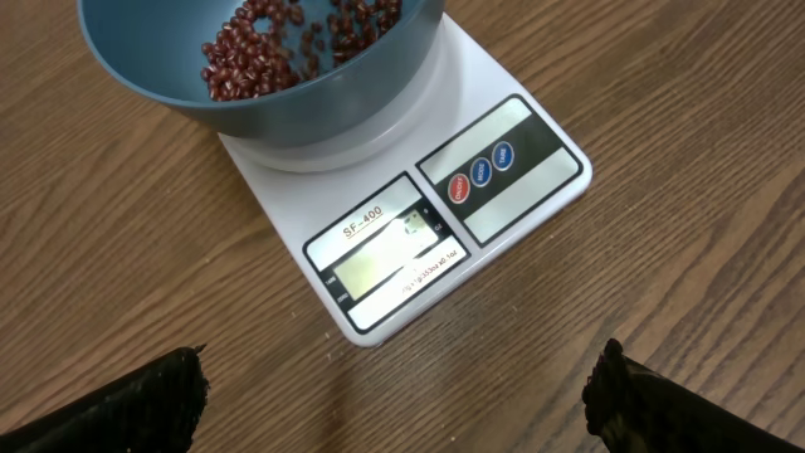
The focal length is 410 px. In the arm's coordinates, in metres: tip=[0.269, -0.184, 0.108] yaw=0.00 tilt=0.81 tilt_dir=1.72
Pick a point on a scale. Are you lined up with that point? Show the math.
Scale: at (496, 76)
Going straight down, the gripper lands at: (438, 373)
Error right in the picture ≈ 0.037 m
Error up in the picture ≈ 0.153 m
Picture right, in the arm's axes = (cos(yaw), sin(yaw)) = (cos(0.00), sin(0.00)) = (1.000, 0.000)
Picture up, in the arm's axes = (-sin(yaw), cos(yaw)) = (0.000, 1.000)
Move = error right · picture right + error up · picture up = 0.037 · (1.000, 0.000) + 0.153 · (0.000, 1.000) = (0.037, 0.153) m
Target = tip + move = (0.269, -0.184) + (0.037, 0.153) = (0.306, -0.031) m
Distance to move = √(0.037² + 0.153²) = 0.157 m
Lined up (within 0.02 m)? 0.157 ≥ 0.02, so no
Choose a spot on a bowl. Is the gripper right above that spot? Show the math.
Bowl: at (315, 107)
Going straight down, the gripper lands at: (438, 373)
Error right in the picture ≈ -0.038 m
Error up in the picture ≈ 0.094 m
Picture right, in the arm's axes = (cos(yaw), sin(yaw)) = (cos(0.00), sin(0.00)) = (1.000, 0.000)
Picture up, in the arm's axes = (-sin(yaw), cos(yaw)) = (0.000, 1.000)
Move = error right · picture right + error up · picture up = -0.038 · (1.000, 0.000) + 0.094 · (0.000, 1.000) = (-0.038, 0.094) m
Target = tip + move = (0.269, -0.184) + (-0.038, 0.094) = (0.231, -0.090) m
Distance to move = √((-0.038)² + 0.094²) = 0.101 m
Lined up (within 0.02 m)? 0.101 ≥ 0.02, so no
